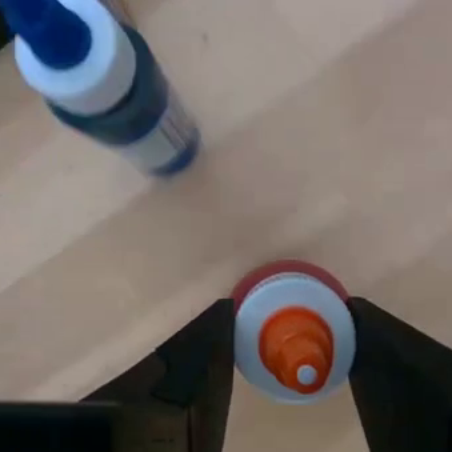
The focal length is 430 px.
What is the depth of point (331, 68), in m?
0.202
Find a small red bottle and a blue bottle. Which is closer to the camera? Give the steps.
Small red bottle: pixel (290, 335), depth ≈ 8.7 cm
Blue bottle: pixel (111, 83), depth ≈ 11.4 cm
Depths: 8.7 < 11.4
Closer to the camera: small red bottle
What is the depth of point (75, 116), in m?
0.125
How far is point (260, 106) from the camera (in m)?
0.204
